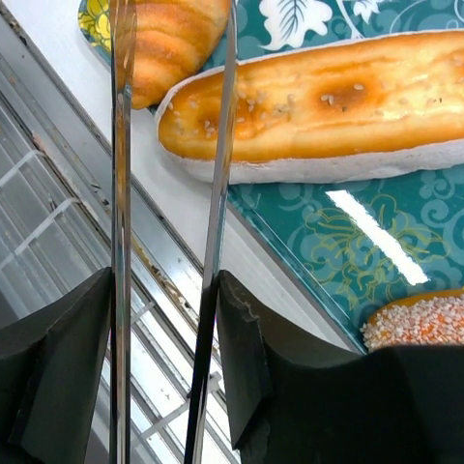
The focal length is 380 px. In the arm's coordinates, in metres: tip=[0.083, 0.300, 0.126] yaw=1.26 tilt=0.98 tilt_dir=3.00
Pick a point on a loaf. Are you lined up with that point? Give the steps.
Loaf: pixel (391, 105)
Where the gripper would land if lowered vertically: (211, 273)
Error right in the picture ≈ 0.100 m
Error up in the picture ≈ 0.085 m
Picture right, in the arm's axes = (cos(yaw), sin(yaw)) = (cos(1.26), sin(1.26)) = (0.306, 0.952)
Picture up, in the arm's axes = (-sin(yaw), cos(yaw)) = (-0.952, 0.306)
Move = error right × picture right + error up × picture up = 0.100 × (0.306, 0.952) + 0.085 × (-0.952, 0.306) = (-0.050, 0.121) m
New position = tip + move = (0.083, 0.300) + (-0.050, 0.121) = (0.033, 0.421) m
Length of the move = √((-0.050)² + 0.121²) = 0.131 m
Lined up (within 0.02 m)? 0.131 ≥ 0.02, so no
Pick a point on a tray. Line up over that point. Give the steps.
Tray: pixel (369, 244)
Where the gripper would land if lowered vertically: (211, 273)
Error right in the picture ≈ 0.099 m
Error up in the picture ≈ 0.019 m
Picture right, in the arm's axes = (cos(yaw), sin(yaw)) = (cos(1.26), sin(1.26)) = (0.306, 0.952)
Picture up, in the arm's axes = (-sin(yaw), cos(yaw)) = (-0.952, 0.306)
Move = error right × picture right + error up × picture up = 0.099 × (0.306, 0.952) + 0.019 × (-0.952, 0.306) = (0.012, 0.100) m
New position = tip + move = (0.083, 0.300) + (0.012, 0.100) = (0.095, 0.400) m
Length of the move = √(0.012² + 0.100²) = 0.101 m
Lined up to begin with (within 0.02 m)? 0.101 ≥ 0.02, so no
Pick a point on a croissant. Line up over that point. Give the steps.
Croissant: pixel (178, 31)
Where the gripper would land if lowered vertically: (211, 273)
Error right in the picture ≈ -0.010 m
Error up in the picture ≈ 0.141 m
Picture right, in the arm's axes = (cos(yaw), sin(yaw)) = (cos(1.26), sin(1.26)) = (0.306, 0.952)
Picture up, in the arm's axes = (-sin(yaw), cos(yaw)) = (-0.952, 0.306)
Move = error right × picture right + error up × picture up = -0.010 × (0.306, 0.952) + 0.141 × (-0.952, 0.306) = (-0.137, 0.034) m
New position = tip + move = (0.083, 0.300) + (-0.137, 0.034) = (-0.054, 0.334) m
Length of the move = √((-0.137)² + 0.034²) = 0.141 m
Lined up to begin with (within 0.02 m)? 0.141 ≥ 0.02, so no
